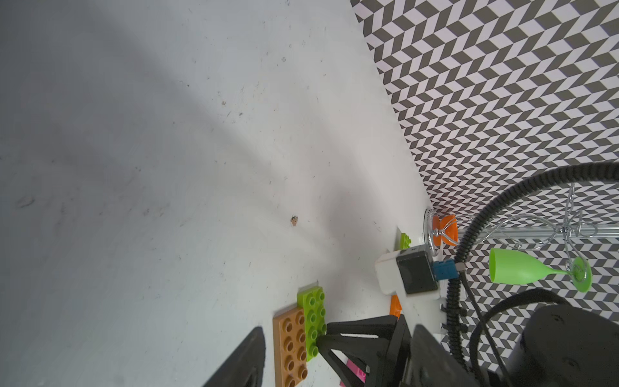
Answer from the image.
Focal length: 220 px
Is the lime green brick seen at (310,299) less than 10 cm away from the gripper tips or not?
no
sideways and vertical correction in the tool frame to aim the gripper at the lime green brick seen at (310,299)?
1.6 cm left, 10.2 cm down
